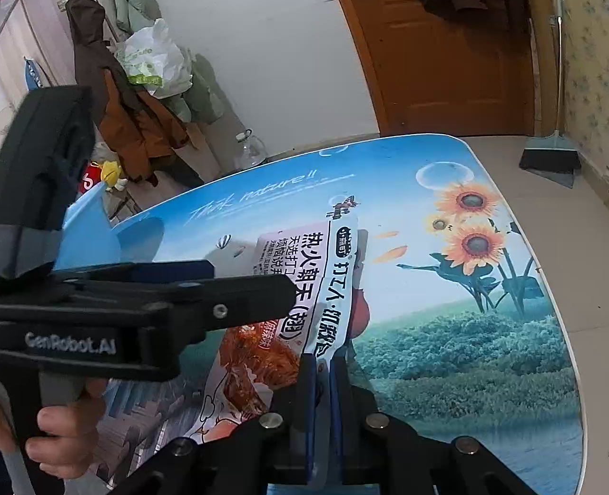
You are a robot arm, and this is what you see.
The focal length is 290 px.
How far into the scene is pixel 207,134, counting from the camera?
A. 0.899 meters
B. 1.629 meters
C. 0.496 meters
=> B
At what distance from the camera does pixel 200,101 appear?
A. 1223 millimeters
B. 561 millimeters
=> A
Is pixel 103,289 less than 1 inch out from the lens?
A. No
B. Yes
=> A
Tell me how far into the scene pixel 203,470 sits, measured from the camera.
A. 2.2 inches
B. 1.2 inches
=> A
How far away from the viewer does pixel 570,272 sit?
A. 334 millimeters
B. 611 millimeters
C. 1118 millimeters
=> B
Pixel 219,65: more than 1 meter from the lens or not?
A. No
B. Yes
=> B
